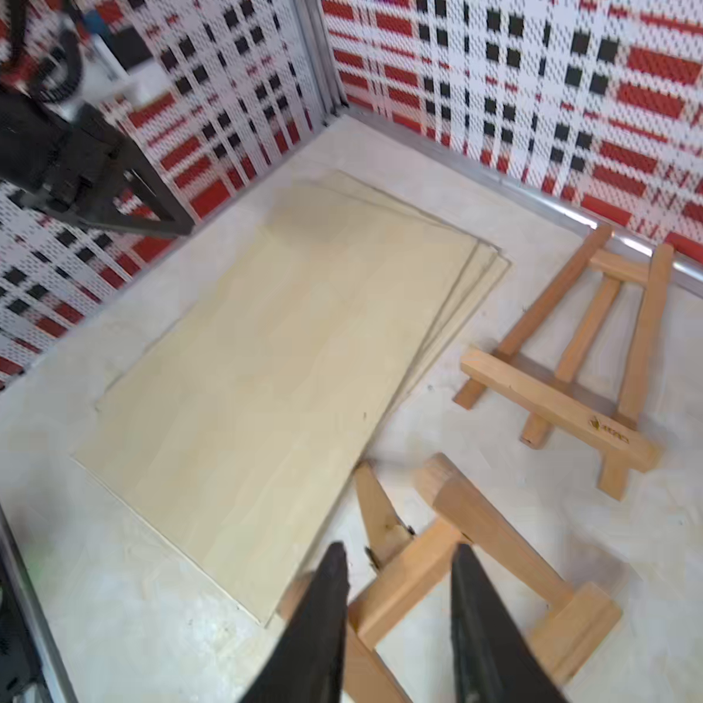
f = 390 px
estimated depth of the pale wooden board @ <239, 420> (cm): 44.7
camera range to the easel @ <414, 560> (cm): 17.9
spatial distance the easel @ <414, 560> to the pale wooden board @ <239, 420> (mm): 323
